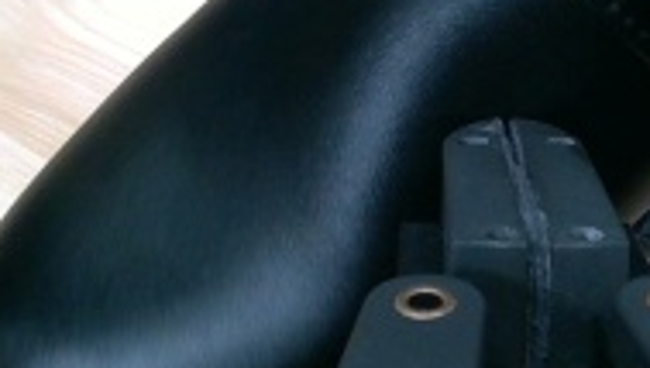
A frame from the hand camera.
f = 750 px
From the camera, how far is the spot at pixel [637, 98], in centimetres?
Around 9.9 centimetres
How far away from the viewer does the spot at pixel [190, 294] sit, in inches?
Around 3.7 inches
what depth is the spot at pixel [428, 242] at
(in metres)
Around 0.089 metres
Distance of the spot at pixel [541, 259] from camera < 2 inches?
No
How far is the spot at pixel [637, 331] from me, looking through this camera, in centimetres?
Around 6.5 centimetres
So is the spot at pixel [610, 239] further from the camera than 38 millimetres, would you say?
Yes
